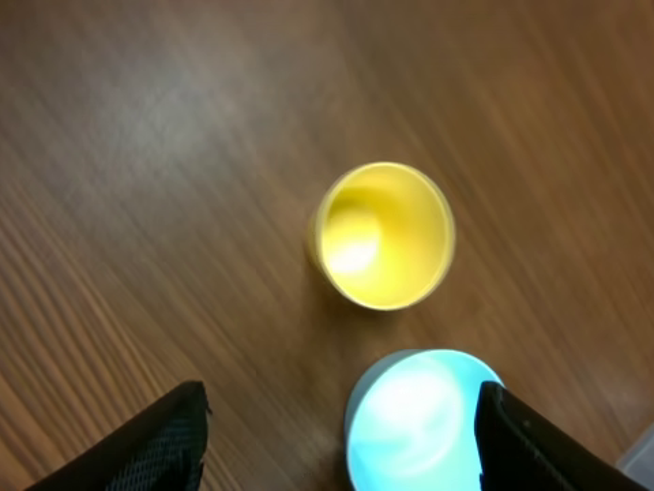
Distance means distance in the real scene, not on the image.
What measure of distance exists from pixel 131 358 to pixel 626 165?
0.418 metres

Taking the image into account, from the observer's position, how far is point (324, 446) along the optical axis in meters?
0.315

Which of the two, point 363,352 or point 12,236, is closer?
point 12,236

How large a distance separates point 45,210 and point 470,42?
1.030 ft

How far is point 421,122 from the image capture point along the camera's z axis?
32.4cm

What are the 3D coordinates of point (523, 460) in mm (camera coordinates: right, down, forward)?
(31, 34, 69)

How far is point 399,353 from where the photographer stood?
31.7 centimetres

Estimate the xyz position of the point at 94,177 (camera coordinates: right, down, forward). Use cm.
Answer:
(-14.1, -4.1, 27.4)

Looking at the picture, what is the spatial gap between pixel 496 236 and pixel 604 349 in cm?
14.8

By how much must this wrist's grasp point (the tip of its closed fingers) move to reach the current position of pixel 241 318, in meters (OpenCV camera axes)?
(-0.059, 0.015, 0.203)

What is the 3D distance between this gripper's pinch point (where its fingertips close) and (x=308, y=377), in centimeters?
22.3

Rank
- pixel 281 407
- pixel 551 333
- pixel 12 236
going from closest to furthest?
pixel 12 236, pixel 281 407, pixel 551 333

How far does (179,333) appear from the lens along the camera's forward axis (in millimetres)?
289

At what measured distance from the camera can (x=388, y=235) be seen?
1.013 feet

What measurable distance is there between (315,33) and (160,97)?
0.112m

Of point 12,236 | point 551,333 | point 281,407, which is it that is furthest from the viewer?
point 551,333

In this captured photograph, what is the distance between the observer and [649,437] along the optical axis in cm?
38.3

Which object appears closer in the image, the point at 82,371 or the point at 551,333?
the point at 82,371

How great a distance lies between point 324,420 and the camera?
314 mm

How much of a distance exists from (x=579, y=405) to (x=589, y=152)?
0.216 metres

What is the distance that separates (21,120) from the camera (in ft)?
0.867

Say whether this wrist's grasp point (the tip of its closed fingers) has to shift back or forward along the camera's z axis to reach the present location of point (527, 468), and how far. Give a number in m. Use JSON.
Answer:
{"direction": "back", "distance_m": 0.028}

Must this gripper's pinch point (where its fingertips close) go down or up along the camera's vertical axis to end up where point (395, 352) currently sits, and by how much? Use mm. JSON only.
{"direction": "down", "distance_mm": 45}

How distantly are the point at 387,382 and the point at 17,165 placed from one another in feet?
0.907

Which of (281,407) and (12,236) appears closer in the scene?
(12,236)

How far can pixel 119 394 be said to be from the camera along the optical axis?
28.2 cm

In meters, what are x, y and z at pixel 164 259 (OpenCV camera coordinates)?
(-0.103, 0.009, 0.285)
